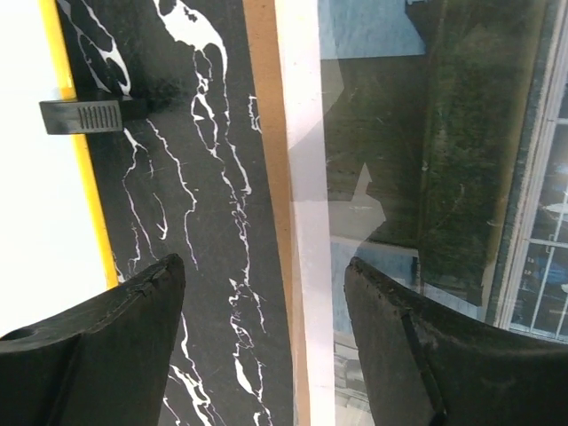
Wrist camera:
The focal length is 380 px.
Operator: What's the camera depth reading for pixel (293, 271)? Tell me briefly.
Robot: 171 mm, roughly.
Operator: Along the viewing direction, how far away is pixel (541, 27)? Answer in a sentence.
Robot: It's 97 mm away.
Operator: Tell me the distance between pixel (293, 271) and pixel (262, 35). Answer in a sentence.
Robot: I get 96 mm.
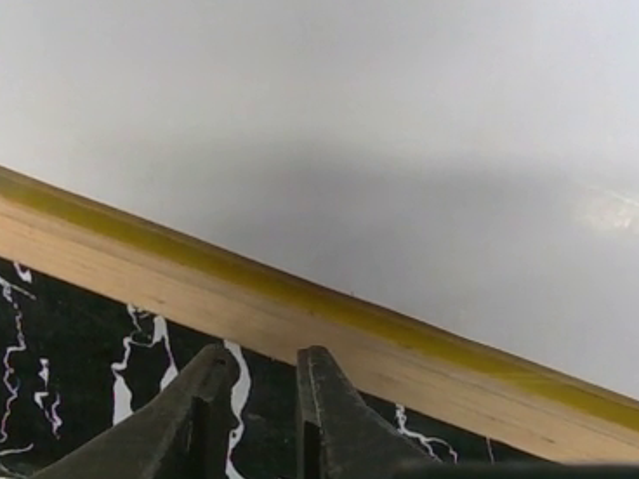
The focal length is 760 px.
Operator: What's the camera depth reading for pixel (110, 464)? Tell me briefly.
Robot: 84 mm, roughly.
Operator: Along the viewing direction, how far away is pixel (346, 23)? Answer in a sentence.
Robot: It's 127 mm away.
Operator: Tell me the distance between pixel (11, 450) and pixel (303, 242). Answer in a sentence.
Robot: I get 131 mm.
